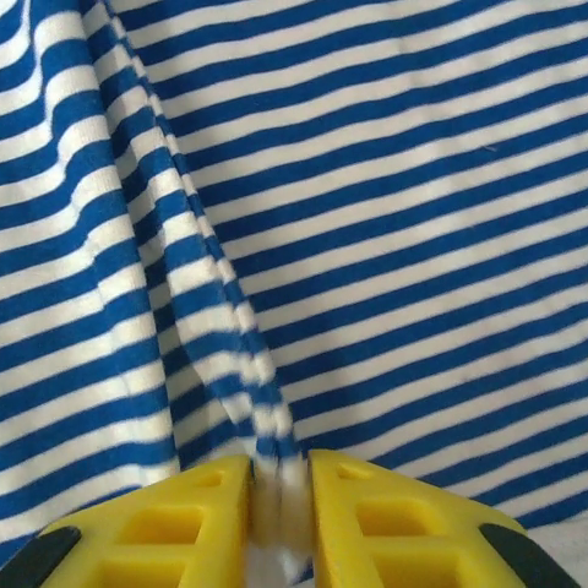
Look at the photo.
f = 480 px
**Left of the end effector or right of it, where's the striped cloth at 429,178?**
right

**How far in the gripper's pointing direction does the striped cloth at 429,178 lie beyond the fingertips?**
0.039 m

